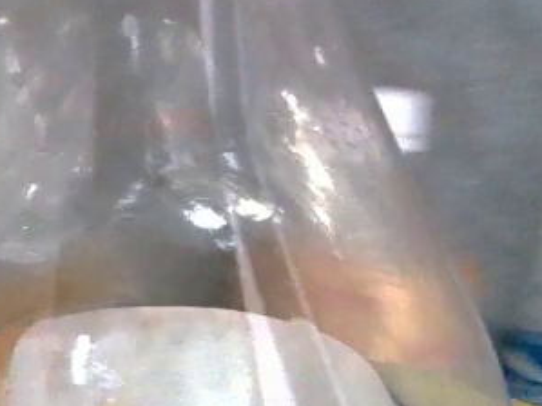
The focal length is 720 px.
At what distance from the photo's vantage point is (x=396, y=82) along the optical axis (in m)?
0.269

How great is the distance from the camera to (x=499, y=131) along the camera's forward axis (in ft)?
1.003

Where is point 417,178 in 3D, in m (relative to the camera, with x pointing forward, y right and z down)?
(0.280, 0.054, -0.010)

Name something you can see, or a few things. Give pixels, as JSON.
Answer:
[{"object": "clear bottle", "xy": [133, 156]}]

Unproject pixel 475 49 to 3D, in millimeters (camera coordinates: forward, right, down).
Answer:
(292, 79, -60)

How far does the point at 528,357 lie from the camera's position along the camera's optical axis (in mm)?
306

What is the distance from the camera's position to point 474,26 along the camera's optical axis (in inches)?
11.43

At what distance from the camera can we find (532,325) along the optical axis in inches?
13.05

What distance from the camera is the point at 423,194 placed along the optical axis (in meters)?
0.283

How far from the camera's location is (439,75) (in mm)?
282

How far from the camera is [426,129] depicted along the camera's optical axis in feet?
0.921
